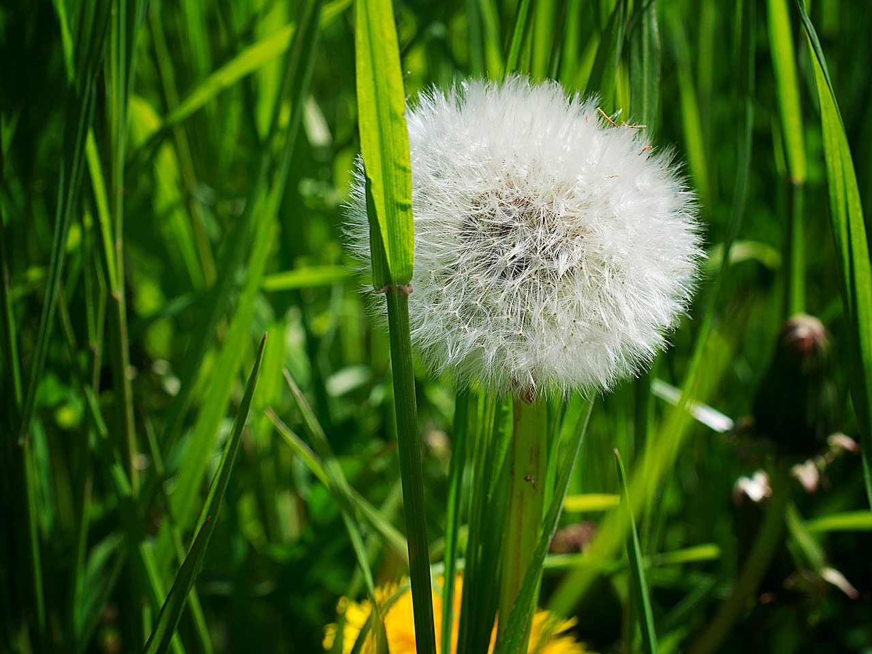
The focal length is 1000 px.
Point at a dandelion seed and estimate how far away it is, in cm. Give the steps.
Location: (539, 240)
Opposite edges: (434, 90), (633, 373)
Apparent size = √((633 - 434)² + (373 - 90)²) = 346 px
Actual size ≈ 4.8 cm
Depth = focal length · actual size / apparent size = 1000 · 4.8 / 346 = 13.9 cm
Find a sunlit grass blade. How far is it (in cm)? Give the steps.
Location: (343, 486)
Opposite edges: (266, 410), (407, 561)
Apparent size = √((407 - 266)² + (561 - 410)²) = 207 px
Actual size ≈ 3.4 cm
Depth = focal length · actual size / apparent size = 1000 · 3.4 / 207 = 16.4 cm
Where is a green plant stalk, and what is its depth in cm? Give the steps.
Location: (523, 504)
Opposite edges: (520, 648), (534, 399)
Apparent size = √((534 - 520)² + (648 - 399)²) = 249 px
Actual size ≈ 3.4 cm
Depth = focal length · actual size / apparent size = 1000 · 3.4 / 249 = 13.7 cm
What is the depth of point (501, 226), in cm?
14.2
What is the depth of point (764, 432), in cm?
20.5
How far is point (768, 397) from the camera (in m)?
0.204
